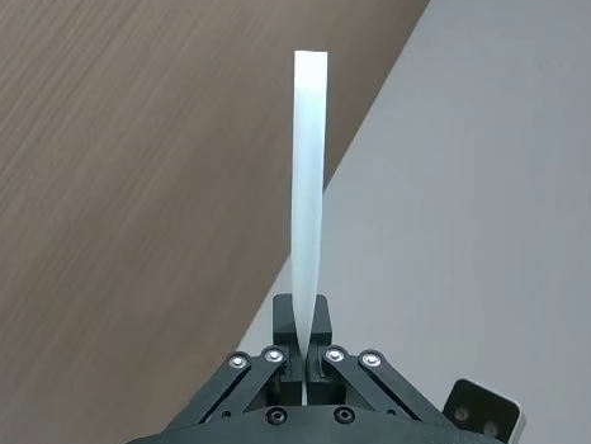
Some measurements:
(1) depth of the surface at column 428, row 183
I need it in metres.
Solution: 0.810 meters.
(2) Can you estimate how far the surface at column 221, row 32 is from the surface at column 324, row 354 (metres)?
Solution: 0.336 meters.
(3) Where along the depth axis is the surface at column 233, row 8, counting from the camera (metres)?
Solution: 0.415 meters.
